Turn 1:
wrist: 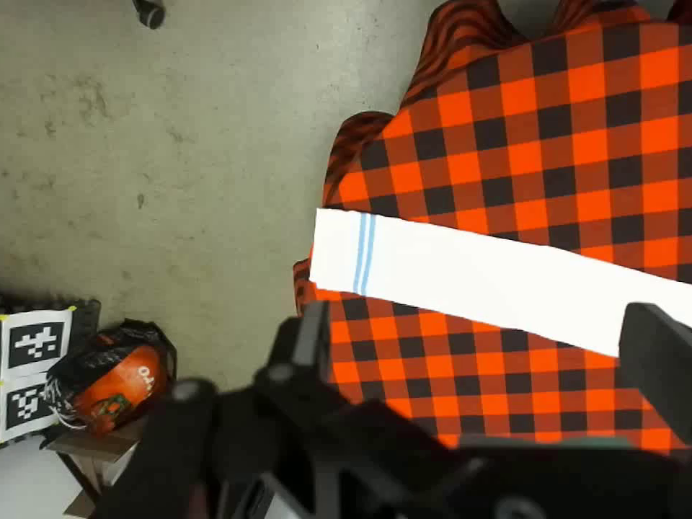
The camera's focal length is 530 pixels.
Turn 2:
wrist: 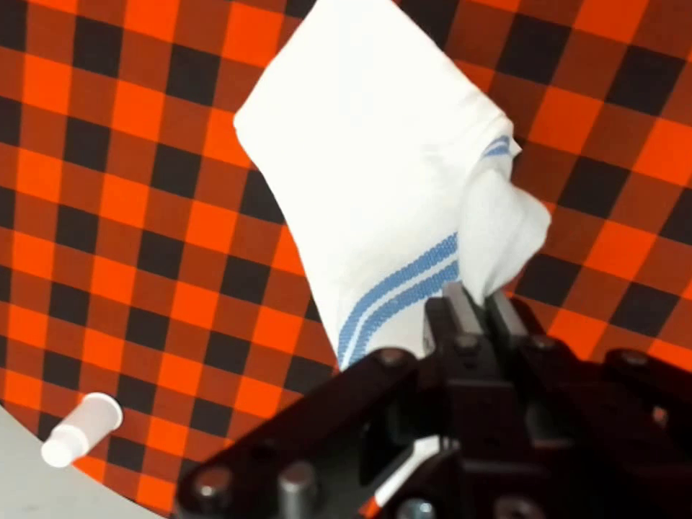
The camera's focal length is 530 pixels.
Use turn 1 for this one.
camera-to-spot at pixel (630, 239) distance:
62.4 cm
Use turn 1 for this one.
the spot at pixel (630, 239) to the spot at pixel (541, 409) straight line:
30.9 cm
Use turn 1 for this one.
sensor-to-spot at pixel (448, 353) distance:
79.5 cm
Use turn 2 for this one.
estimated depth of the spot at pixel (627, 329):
42.8 cm
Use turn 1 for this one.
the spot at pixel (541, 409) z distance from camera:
79.4 cm
